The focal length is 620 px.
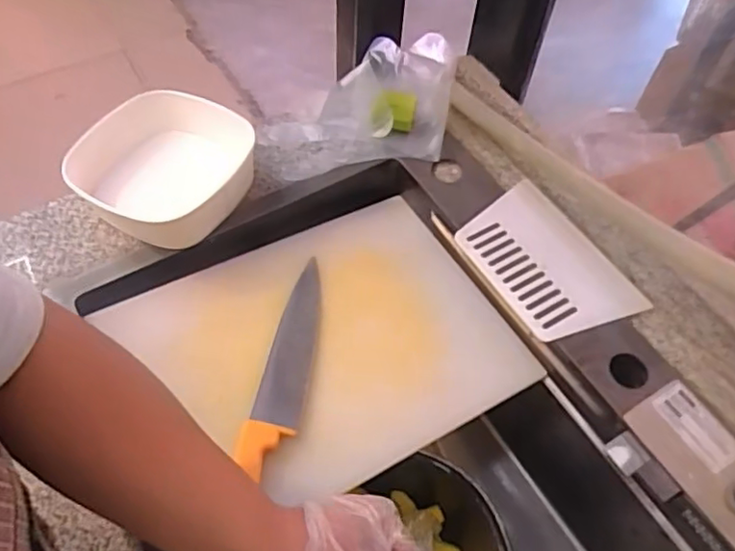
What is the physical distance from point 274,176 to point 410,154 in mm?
161

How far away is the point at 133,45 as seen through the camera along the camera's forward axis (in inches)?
76.69

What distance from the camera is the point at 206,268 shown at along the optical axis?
651 millimetres

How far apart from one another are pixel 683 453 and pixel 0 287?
0.529 metres

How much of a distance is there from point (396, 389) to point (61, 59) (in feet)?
5.902

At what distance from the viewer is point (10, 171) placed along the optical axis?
1878 mm

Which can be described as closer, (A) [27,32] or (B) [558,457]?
(B) [558,457]

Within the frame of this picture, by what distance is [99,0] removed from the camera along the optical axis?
77.73 inches

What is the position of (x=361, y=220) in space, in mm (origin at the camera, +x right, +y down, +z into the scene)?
(-8, -67, 748)

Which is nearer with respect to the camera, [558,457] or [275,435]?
[275,435]

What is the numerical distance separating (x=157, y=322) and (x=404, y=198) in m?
0.332

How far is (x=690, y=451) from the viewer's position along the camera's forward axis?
533 mm

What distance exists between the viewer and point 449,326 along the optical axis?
67.6 cm

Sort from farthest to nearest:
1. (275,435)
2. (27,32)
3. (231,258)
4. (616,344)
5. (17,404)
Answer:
(27,32)
(231,258)
(616,344)
(275,435)
(17,404)

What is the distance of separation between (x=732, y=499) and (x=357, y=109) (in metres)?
0.555

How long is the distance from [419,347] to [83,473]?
0.363 meters

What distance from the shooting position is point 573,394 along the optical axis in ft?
1.972

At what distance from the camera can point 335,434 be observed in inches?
22.20

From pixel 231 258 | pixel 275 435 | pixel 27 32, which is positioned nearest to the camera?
pixel 275 435

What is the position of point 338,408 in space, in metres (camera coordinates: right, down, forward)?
(-0.028, 0.125, 0.582)

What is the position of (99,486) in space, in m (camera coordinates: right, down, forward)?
(-0.159, 0.125, 0.368)

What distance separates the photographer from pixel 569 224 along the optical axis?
0.680 m

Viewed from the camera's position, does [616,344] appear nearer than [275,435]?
No
